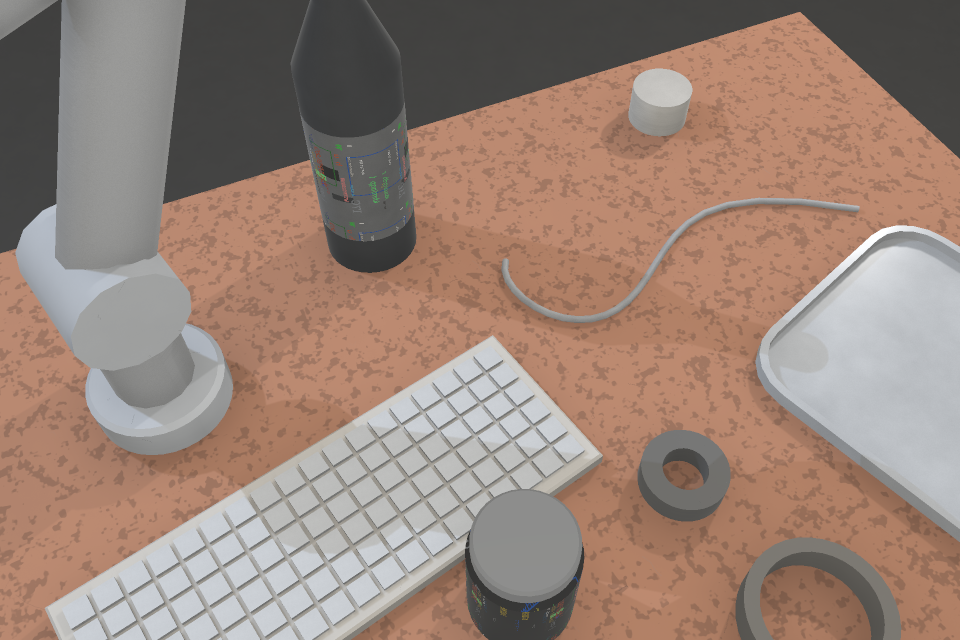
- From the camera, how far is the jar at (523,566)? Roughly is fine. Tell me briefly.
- Around 50 cm.
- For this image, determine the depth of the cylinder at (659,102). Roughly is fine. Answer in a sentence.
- Its depth is about 82 cm.
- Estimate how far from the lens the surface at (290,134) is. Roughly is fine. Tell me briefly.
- Looks like 192 cm.
